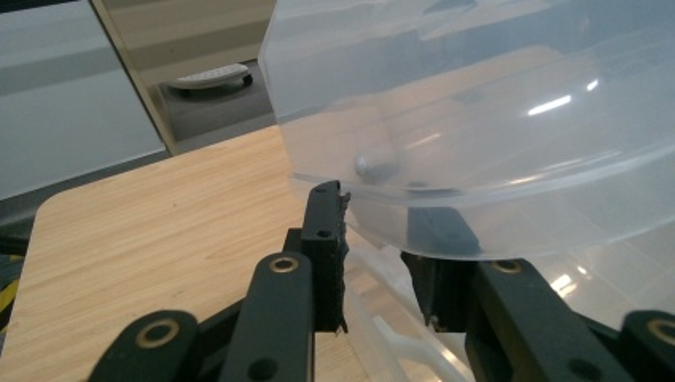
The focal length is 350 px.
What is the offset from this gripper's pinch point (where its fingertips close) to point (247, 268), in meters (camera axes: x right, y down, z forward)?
(-0.090, 0.063, 0.194)

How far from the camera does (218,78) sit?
1.780 metres

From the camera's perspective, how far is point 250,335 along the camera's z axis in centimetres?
5.4

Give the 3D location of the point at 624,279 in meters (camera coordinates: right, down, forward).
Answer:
(0.230, 0.072, 0.273)

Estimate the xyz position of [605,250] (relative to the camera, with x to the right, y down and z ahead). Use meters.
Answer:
(0.231, 0.052, 0.293)

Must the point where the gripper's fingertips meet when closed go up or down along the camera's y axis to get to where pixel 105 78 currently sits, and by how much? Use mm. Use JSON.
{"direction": "up", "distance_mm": 378}

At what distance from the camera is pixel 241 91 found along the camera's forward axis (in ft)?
6.038

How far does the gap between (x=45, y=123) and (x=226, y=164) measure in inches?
43.97

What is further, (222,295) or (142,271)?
(142,271)

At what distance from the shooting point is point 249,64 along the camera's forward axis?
6.708 ft

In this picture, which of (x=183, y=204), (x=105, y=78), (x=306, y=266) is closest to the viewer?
(x=306, y=266)

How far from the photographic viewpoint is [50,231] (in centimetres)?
35.6

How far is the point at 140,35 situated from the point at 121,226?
41.54 inches

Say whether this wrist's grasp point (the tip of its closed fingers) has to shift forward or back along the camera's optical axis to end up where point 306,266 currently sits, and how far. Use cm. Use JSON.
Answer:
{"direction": "back", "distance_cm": 4.3}

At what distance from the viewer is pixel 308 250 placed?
0.078 metres

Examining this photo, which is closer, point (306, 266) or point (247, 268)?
point (306, 266)

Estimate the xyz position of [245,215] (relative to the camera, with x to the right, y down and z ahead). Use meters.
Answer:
(-0.093, 0.027, 0.354)

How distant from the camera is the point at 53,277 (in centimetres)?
31.2

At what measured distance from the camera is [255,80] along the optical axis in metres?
1.923

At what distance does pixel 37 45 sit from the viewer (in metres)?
1.013

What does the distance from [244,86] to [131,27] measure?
772 millimetres

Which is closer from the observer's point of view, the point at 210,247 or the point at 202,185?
the point at 210,247

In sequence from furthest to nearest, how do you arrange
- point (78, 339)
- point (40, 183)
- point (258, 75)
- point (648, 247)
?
1. point (258, 75)
2. point (40, 183)
3. point (648, 247)
4. point (78, 339)

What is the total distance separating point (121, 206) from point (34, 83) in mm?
1038

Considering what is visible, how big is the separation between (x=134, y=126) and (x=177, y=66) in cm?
27.7

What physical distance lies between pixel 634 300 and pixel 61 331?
449 millimetres

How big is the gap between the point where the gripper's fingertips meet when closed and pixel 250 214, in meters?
0.263
